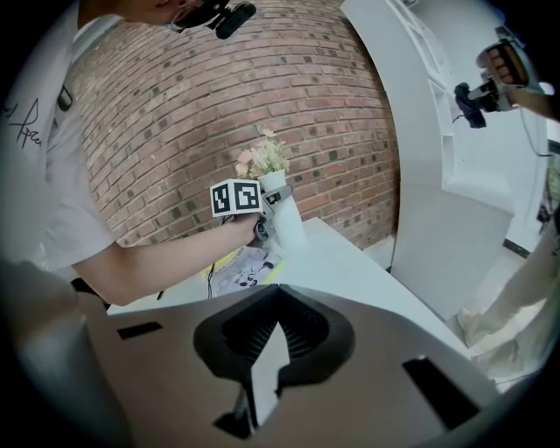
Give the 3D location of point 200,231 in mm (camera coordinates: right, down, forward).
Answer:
(-338, 32, 510)

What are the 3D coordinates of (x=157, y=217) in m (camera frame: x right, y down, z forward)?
(-0.529, -0.028, 0.444)

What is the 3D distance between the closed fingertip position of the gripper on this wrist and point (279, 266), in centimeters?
23.2

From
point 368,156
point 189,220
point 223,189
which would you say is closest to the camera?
point 223,189

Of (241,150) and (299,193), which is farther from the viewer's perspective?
(299,193)

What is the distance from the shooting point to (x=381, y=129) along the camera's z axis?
0.509m

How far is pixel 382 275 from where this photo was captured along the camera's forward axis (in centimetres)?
22.1

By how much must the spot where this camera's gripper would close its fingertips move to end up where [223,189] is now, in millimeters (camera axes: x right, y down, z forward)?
(-97, -116, 120)

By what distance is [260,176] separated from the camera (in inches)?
12.93

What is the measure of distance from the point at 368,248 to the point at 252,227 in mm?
820

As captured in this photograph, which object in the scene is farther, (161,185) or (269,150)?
(161,185)

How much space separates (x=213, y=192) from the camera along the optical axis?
0.243 metres

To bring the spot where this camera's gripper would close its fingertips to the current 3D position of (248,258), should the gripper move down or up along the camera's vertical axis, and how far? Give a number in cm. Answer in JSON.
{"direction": "down", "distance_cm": 5.7}

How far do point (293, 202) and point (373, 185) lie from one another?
54.2cm

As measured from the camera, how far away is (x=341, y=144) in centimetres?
50.5

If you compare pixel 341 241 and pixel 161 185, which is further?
pixel 161 185

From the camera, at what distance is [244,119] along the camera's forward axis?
400mm

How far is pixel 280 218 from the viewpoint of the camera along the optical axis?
0.368m

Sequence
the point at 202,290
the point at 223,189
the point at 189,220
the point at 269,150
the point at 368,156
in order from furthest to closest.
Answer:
1. the point at 368,156
2. the point at 189,220
3. the point at 202,290
4. the point at 269,150
5. the point at 223,189

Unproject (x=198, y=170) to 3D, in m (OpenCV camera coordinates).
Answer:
(-0.308, -0.202, 0.429)

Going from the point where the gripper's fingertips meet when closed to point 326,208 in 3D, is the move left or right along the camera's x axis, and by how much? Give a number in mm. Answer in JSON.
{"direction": "right", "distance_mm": 225}

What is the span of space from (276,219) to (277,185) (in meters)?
0.094

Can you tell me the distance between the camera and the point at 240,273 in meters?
0.352

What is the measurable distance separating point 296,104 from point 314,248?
0.544 metres

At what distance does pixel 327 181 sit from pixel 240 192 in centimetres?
44.8

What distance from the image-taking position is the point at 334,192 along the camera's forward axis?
1.900 feet

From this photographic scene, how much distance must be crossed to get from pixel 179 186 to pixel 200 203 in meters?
0.108
